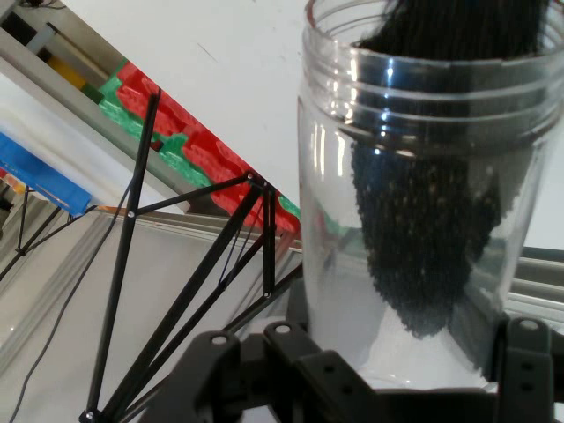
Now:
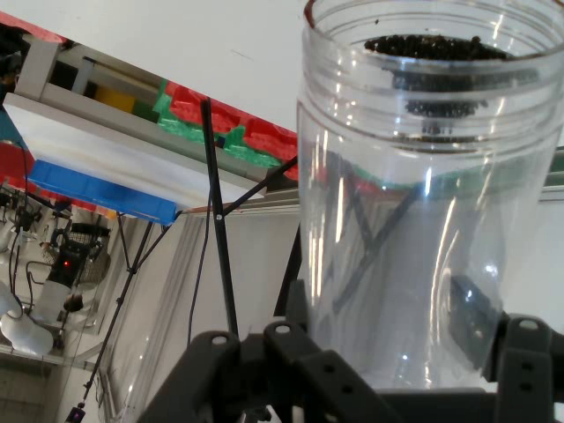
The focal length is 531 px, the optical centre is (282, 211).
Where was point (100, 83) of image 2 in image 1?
[54, 52]
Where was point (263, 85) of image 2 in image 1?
[218, 93]
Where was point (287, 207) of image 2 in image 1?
[204, 233]
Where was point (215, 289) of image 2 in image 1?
[103, 295]
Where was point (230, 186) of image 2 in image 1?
[153, 192]
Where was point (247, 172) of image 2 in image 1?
[175, 184]
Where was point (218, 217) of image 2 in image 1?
[130, 214]
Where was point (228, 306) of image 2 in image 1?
[109, 309]
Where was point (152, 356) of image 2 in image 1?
[12, 347]
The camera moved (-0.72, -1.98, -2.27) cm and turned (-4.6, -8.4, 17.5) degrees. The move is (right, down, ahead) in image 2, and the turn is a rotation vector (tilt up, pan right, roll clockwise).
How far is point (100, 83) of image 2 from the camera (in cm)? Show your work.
Same point in image 1: (54, 52)
Lens distortion: small
Without the rotation = (54, 52) rotated by (4.6, 8.4, -17.5) degrees = (95, 78)
Disparity in x = 95 - 100 = -5 px, too small to triangulate
Depth by eye ≈ 266.2 cm
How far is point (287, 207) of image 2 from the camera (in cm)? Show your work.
Same point in image 1: (204, 233)
Lens distortion: small
Without the rotation = (204, 233) rotated by (4.6, 8.4, -17.5) degrees = (285, 201)
Disparity in y = 201 - 207 = -6 px, too small to triangulate
Depth by eye ≈ 163.8 cm
